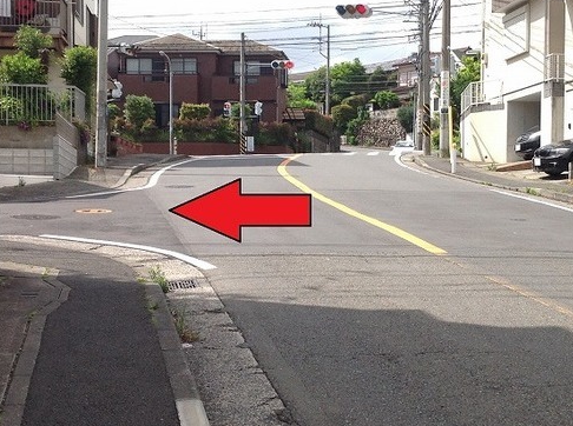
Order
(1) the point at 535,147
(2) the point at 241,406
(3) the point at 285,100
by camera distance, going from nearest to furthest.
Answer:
(2) the point at 241,406
(1) the point at 535,147
(3) the point at 285,100

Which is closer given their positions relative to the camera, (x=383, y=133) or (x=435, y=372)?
(x=435, y=372)

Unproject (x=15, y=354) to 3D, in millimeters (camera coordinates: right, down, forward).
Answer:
(-1909, 1004, 6921)

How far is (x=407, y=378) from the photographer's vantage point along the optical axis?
6651 millimetres

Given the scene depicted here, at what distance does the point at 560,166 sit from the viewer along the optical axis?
25791 millimetres

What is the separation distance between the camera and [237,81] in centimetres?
6296

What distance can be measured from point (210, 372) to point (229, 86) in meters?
56.6

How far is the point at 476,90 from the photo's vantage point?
126 ft

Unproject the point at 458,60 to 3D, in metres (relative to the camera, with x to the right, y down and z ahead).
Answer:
(11.91, -10.59, 67.25)

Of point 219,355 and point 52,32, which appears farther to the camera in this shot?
point 52,32

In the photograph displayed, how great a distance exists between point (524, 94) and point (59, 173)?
16.8 m

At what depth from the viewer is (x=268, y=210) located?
19073mm

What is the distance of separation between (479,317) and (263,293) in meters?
2.32

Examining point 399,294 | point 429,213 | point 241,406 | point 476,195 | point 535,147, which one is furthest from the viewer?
point 535,147

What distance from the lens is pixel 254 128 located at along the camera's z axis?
194ft

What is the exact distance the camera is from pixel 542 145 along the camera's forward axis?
28499 millimetres

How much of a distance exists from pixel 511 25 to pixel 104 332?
3031 cm

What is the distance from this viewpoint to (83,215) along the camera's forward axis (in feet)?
57.3

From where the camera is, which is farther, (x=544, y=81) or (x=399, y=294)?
(x=544, y=81)

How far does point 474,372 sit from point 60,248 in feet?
25.9

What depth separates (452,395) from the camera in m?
6.22

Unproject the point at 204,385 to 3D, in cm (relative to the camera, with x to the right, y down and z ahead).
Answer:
(-56, 118, 663)

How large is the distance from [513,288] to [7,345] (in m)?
5.27
